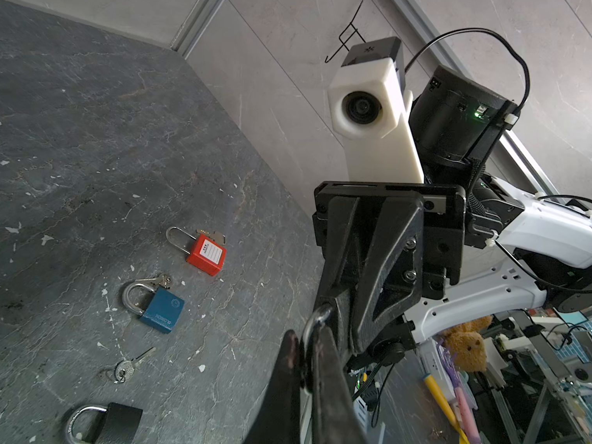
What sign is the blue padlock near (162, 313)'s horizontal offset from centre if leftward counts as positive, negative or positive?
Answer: Positive
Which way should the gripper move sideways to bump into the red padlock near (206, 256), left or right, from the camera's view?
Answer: Left
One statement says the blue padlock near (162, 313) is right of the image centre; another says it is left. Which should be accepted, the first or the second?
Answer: The second
